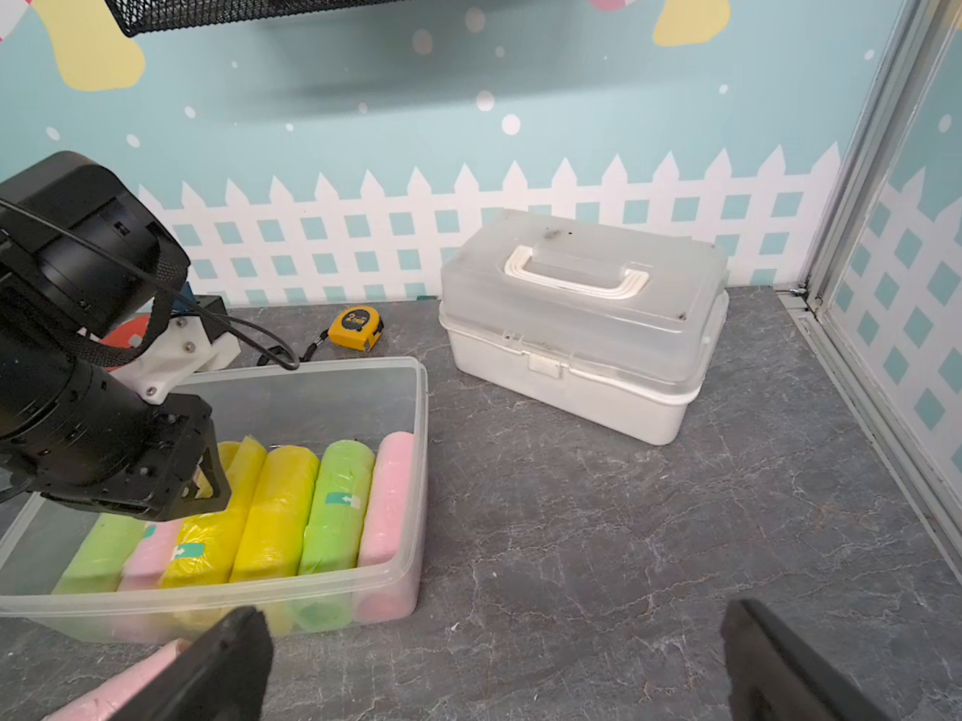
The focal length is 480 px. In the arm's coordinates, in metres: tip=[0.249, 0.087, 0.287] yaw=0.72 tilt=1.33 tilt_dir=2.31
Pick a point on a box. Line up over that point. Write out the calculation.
Box: at (311, 605)
Where the gripper would land: below the picture
Offset right in the picture ≈ -0.144 m
Offset up in the picture ≈ 0.117 m
Picture right, in the arm's axes = (cos(yaw), sin(yaw)) = (cos(0.72), sin(0.72)) = (0.752, 0.659)
Picture up, in the arm's axes = (-sin(yaw), cos(yaw)) = (-0.659, 0.752)
Move = offset right × picture right + offset up × picture up = -0.144 × (0.752, 0.659) + 0.117 × (-0.659, 0.752) = (-0.185, -0.007) m
Goal = tip + move = (0.249, 0.087) + (-0.185, -0.007) = (0.064, 0.080) m
Distance to move = √((-0.185)² + (-0.007)²) = 0.185 m
Lined up already (within 0.02 m)? 0.185 ≥ 0.02, so no
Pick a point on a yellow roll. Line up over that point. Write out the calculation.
Yellow roll: at (273, 539)
Where the gripper would land: below the picture
Offset right in the picture ≈ -0.189 m
Offset up in the picture ≈ 0.166 m
Picture right, in the arm's axes = (cos(yaw), sin(yaw)) = (cos(0.72), sin(0.72)) = (0.752, 0.659)
Picture up, in the arm's axes = (-sin(yaw), cos(yaw)) = (-0.659, 0.752)
Move = offset right × picture right + offset up × picture up = -0.189 × (0.752, 0.659) + 0.166 × (-0.659, 0.752) = (-0.252, 0.000) m
Goal = tip + move = (0.249, 0.087) + (-0.252, 0.000) = (-0.003, 0.087) m
Distance to move = √((-0.252)² + 0.000²) = 0.252 m
Lined up already (within 0.02 m)? 0.252 ≥ 0.02, so no
